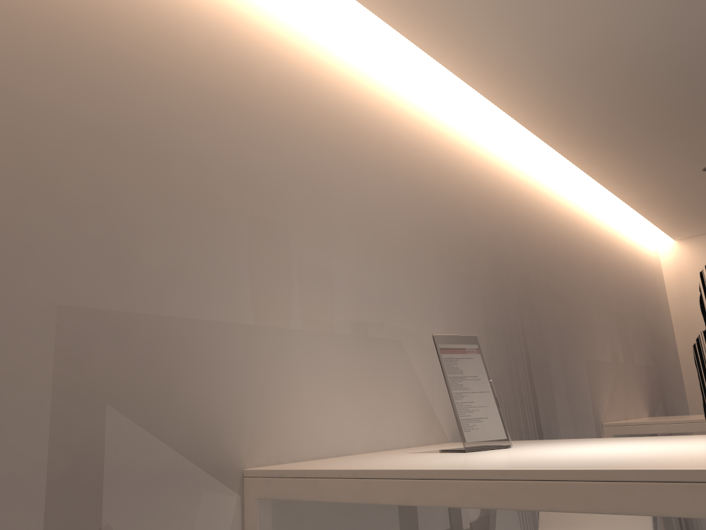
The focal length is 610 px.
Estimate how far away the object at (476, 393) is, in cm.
176.0
